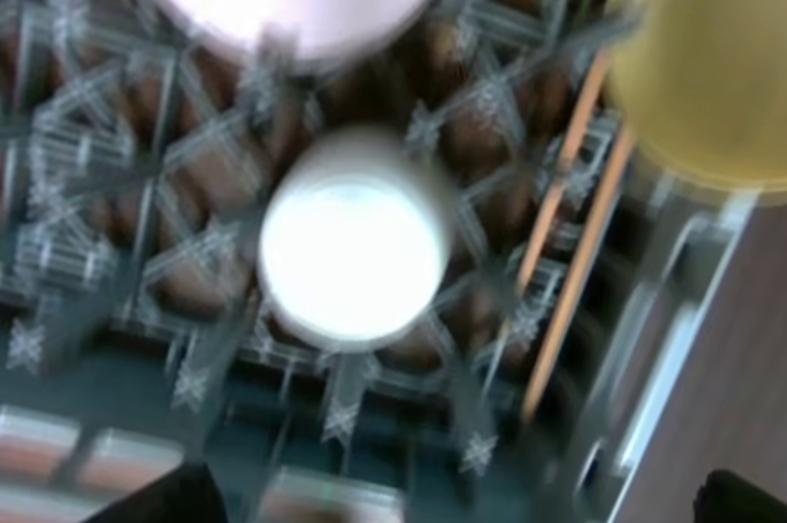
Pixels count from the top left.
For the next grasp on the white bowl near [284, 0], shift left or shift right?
Left.
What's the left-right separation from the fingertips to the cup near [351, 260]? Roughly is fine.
Left by 3cm.
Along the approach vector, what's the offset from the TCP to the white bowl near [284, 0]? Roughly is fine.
Approximately 13cm.
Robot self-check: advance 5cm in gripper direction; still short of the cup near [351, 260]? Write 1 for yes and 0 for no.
1
